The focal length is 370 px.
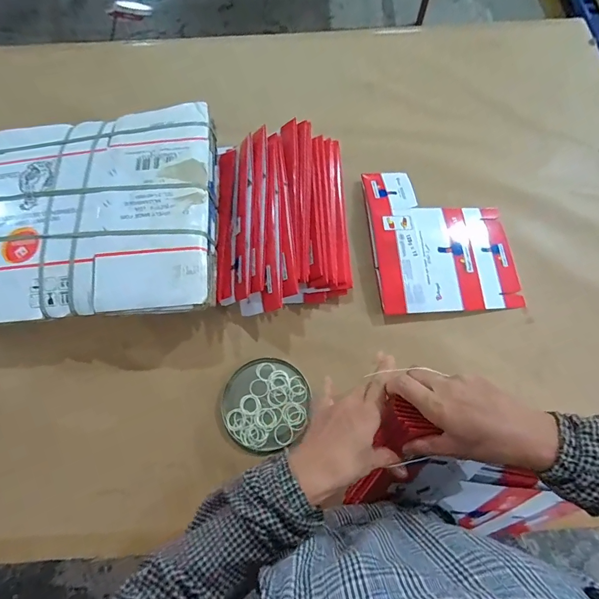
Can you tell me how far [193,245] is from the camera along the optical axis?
69.1 cm

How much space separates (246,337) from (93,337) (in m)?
0.31

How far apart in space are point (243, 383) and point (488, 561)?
0.53m

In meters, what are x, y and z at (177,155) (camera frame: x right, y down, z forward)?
(-0.246, -0.290, 0.751)

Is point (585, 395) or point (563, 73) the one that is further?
point (563, 73)

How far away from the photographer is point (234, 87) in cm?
96.7

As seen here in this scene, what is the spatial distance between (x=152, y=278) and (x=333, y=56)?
29.85 inches

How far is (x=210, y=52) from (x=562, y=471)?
1061 mm

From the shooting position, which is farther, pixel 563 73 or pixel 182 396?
pixel 563 73

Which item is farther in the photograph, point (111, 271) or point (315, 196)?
point (315, 196)

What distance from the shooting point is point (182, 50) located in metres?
0.91

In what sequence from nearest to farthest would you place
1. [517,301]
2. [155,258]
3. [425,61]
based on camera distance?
[155,258] < [517,301] < [425,61]

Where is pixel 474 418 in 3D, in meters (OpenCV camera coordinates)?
(0.156, 0.106, 0.323)

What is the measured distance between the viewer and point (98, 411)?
0.72 meters

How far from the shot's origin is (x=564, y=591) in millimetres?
223

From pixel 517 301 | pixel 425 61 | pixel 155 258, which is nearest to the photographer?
pixel 155 258

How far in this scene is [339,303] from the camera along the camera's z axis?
77.7cm

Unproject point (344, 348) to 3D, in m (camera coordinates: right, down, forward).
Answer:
(0.090, 0.100, 0.736)

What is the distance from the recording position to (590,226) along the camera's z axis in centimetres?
82.0

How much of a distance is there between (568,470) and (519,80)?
3.438 feet

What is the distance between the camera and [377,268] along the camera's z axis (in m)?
0.79

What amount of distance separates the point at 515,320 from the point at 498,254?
0.485 ft

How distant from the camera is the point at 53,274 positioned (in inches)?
27.15
